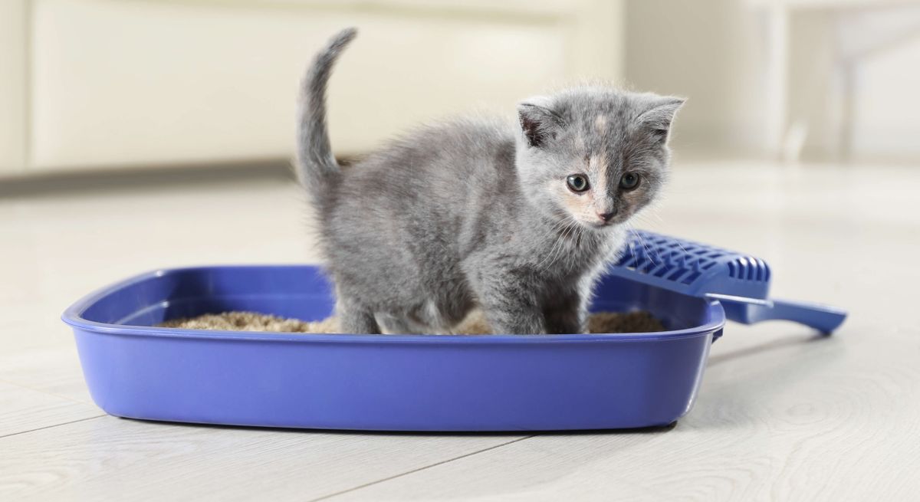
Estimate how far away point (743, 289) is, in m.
1.243
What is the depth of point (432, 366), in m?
1.089
